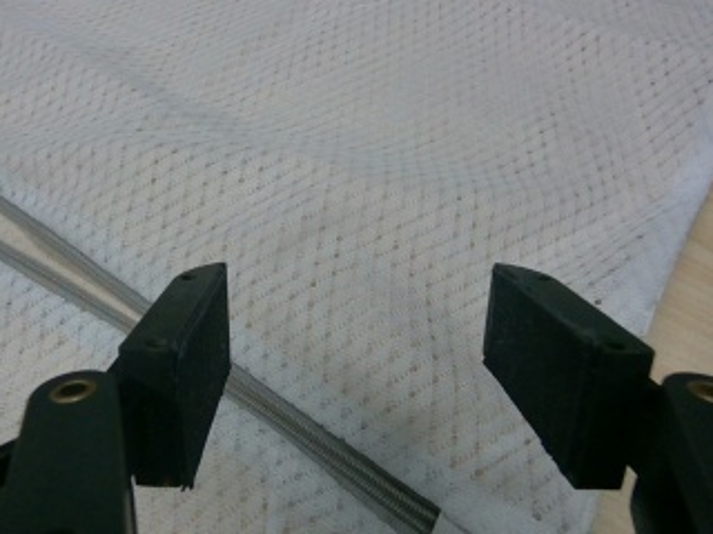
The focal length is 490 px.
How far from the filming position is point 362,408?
0.463 feet

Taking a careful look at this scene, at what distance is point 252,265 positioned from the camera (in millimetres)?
164

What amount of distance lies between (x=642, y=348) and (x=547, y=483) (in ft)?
0.250

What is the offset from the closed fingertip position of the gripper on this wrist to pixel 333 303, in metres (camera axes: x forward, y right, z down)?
(0.045, -0.007, 0.006)

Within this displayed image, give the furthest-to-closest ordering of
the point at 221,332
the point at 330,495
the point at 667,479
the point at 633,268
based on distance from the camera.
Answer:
the point at 633,268
the point at 330,495
the point at 221,332
the point at 667,479

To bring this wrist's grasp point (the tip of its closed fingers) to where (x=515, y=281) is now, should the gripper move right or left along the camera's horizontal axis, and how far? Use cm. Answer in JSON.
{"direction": "right", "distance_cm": 3.0}

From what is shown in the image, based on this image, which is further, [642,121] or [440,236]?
[642,121]

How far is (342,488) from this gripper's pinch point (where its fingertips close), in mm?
57

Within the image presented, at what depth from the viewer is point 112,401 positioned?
6.0 cm

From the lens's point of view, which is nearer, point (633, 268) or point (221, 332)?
point (221, 332)

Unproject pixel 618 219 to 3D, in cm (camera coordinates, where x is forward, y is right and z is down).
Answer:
(17.9, 9.2, -1.7)

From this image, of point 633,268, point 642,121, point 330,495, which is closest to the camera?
point 330,495

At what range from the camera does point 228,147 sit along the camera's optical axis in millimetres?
184

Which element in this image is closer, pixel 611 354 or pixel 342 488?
pixel 611 354

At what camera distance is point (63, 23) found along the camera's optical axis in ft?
0.782

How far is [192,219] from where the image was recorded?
0.172 meters

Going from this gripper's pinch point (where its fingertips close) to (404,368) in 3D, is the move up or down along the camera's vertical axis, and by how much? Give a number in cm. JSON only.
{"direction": "down", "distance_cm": 2.4}

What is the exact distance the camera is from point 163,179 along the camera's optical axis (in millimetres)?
178

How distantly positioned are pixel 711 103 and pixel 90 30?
0.287 m

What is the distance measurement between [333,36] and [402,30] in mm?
34

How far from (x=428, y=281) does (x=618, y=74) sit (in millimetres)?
138

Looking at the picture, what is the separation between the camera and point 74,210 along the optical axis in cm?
17.3

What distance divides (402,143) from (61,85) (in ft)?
0.515

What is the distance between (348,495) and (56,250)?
0.131m

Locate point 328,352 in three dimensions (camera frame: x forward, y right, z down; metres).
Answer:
(0.150, -0.009, 0.026)

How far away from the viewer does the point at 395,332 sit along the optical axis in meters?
0.154

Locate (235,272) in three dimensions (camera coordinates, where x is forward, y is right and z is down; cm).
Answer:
(16.1, -4.1, 0.2)
